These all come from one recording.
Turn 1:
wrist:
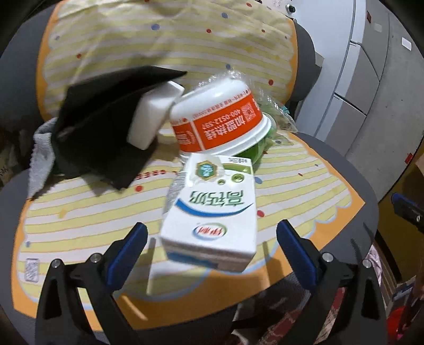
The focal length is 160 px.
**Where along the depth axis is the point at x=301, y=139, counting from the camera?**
37.5 centimetres.

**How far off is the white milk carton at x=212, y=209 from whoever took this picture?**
12.2 centimetres.

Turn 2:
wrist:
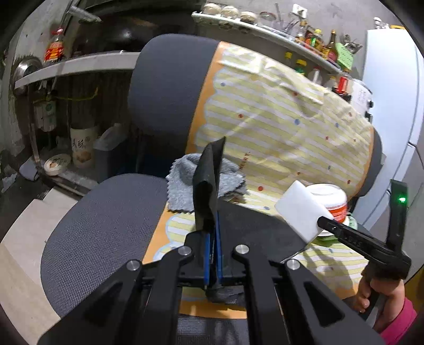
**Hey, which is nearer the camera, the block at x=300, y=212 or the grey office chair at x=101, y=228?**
The grey office chair.

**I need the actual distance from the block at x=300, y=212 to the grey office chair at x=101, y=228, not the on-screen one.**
32.8 centimetres.

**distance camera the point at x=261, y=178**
41.3 centimetres.

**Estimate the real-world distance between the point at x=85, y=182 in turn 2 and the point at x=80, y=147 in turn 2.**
21.9 centimetres.

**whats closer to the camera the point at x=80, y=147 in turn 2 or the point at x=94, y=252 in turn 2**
The point at x=94, y=252 in turn 2.

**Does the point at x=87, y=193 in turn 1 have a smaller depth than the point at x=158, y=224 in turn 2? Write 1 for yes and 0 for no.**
1

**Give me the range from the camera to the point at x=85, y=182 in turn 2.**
72.1 centimetres.

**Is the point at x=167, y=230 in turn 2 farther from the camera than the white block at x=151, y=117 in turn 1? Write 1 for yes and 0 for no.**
1

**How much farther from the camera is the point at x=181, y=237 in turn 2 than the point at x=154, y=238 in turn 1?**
10.3 centimetres.

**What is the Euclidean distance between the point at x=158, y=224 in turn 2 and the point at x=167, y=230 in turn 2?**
1.9 centimetres.

